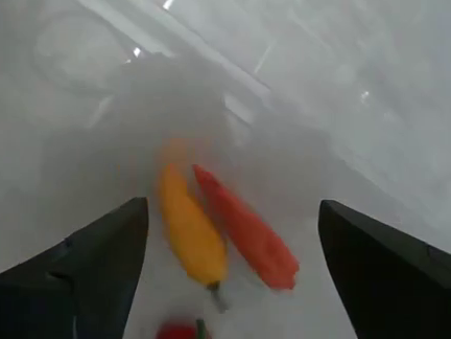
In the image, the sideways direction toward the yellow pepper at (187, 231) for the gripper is left.
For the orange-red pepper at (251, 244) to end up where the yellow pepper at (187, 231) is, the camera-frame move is 2.2 cm to the left, 0.7 cm up and 0.9 cm back.
